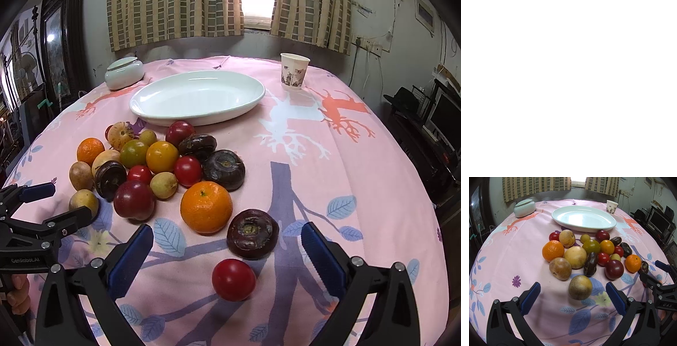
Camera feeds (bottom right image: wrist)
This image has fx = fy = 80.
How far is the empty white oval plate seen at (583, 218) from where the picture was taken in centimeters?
about 29.9cm
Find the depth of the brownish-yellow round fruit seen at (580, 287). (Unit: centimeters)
about 11.1cm
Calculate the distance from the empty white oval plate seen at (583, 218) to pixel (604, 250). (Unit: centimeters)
about 19.9cm
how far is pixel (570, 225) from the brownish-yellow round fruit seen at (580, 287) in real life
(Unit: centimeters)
about 16.4cm
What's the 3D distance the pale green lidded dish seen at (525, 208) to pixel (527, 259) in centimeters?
about 33.4cm
